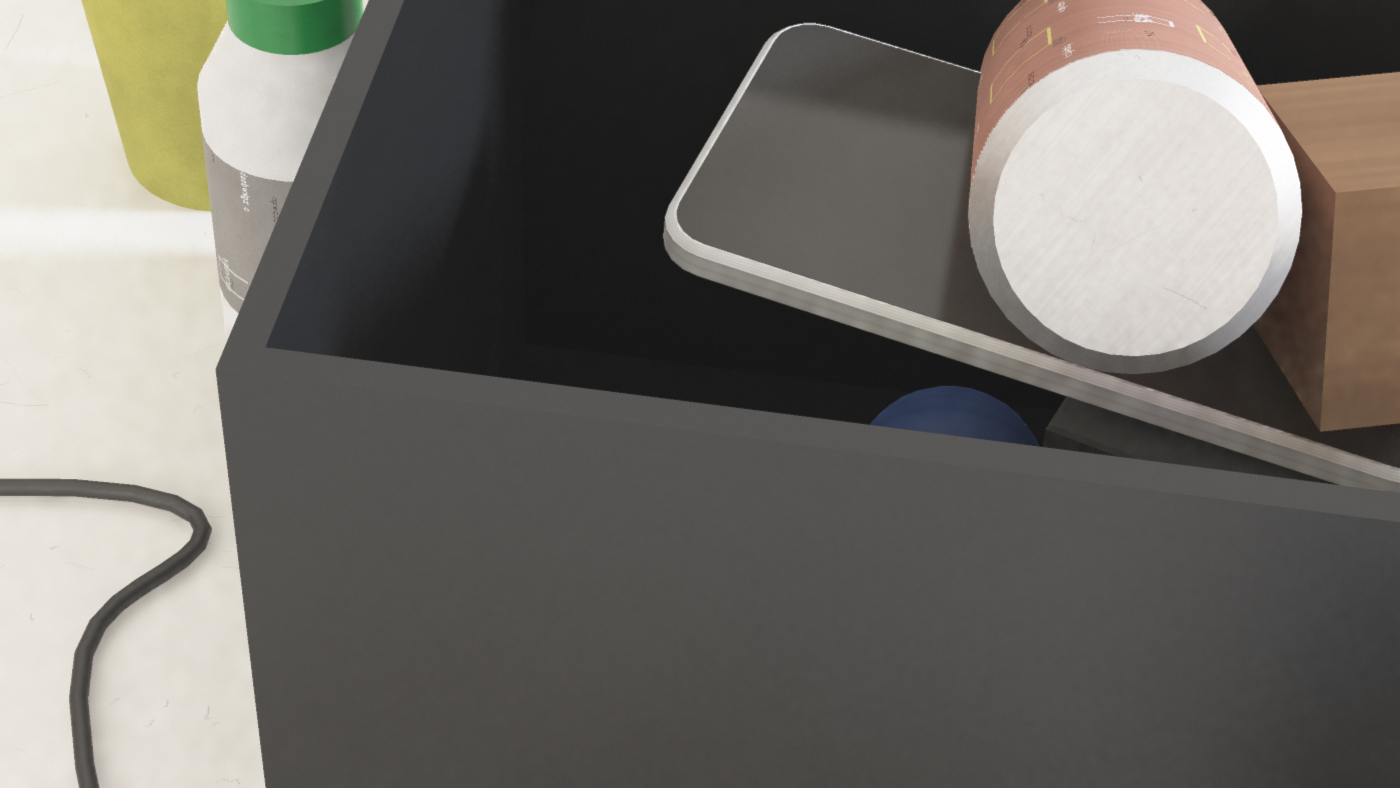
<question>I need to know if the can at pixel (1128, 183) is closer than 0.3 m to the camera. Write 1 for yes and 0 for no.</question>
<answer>0</answer>
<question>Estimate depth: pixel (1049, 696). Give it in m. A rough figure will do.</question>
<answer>About 0.44 m from the camera.</answer>
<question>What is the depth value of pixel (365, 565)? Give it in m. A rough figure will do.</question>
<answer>Approximately 0.45 m.</answer>
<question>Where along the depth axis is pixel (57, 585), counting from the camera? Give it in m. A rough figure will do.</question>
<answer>I'd say 0.62 m.</answer>
